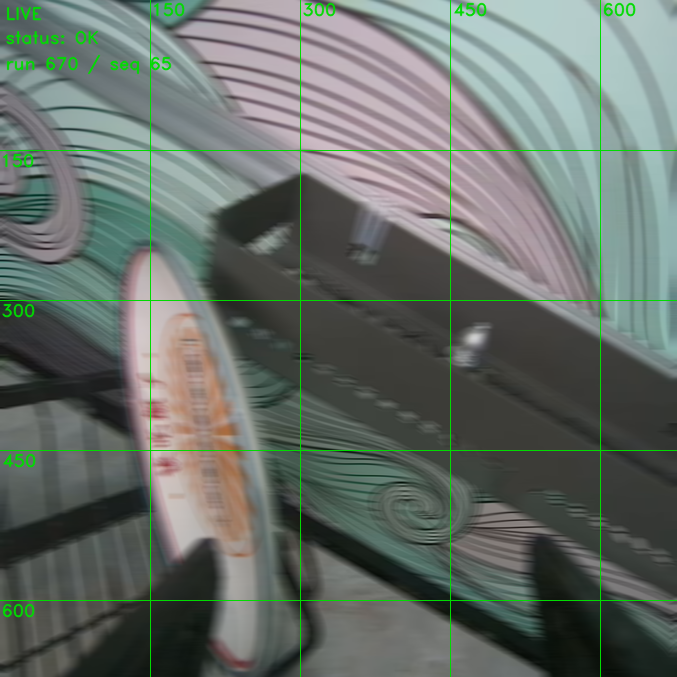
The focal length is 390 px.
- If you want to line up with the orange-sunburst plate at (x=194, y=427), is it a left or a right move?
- Left
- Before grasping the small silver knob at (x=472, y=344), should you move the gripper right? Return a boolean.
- True
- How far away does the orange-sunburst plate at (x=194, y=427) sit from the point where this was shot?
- 209 mm
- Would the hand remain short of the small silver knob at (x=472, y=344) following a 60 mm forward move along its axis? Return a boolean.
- True
